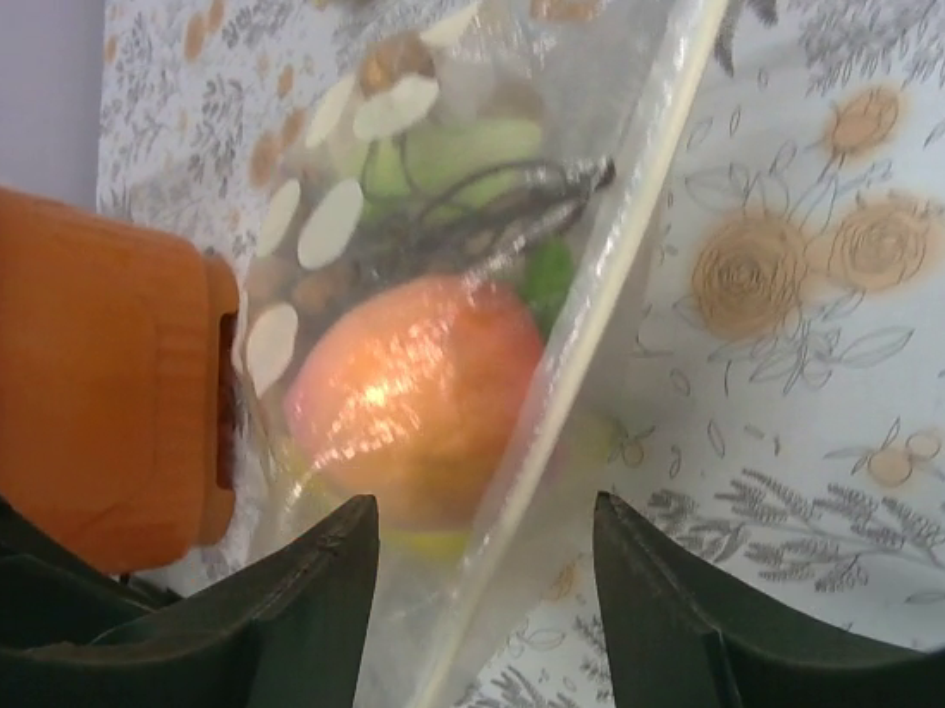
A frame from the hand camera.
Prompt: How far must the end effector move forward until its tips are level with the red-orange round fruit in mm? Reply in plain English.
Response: Around 28 mm to go.

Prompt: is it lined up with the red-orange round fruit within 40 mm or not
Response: yes

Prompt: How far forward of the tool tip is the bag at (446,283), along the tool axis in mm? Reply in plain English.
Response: I'd say 57 mm.

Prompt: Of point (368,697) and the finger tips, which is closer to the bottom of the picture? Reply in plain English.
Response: Point (368,697) is closer to the bottom edge than the finger tips.

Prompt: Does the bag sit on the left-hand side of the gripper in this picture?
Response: yes

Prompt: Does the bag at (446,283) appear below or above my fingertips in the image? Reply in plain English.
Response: The bag at (446,283) appears above the fingertips in the image.

